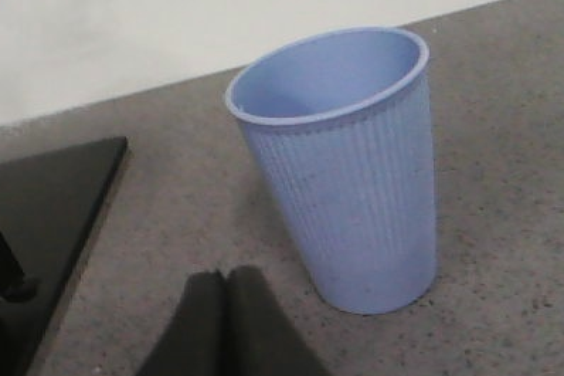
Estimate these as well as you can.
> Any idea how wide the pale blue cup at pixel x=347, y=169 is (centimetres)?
roughly 7 cm
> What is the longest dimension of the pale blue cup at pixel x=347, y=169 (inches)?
roughly 5 in
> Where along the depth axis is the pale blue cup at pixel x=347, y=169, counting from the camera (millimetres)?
roughly 252 mm
